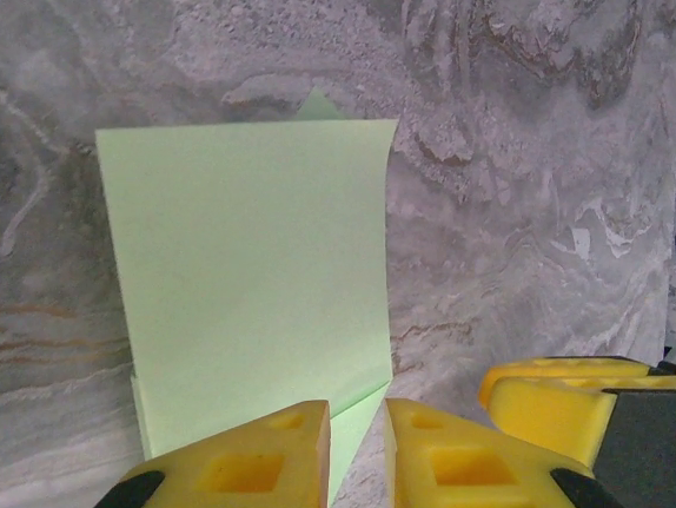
The paper near (x=249, y=274) is at a depth of 13.2 centimetres.
The estimated depth of the spot at (x=674, y=316) from the camera is 52.8 centimetres.
In the depth comparison of the spot at (x=15, y=407) and the spot at (x=283, y=371), the closer one is the spot at (x=15, y=407).
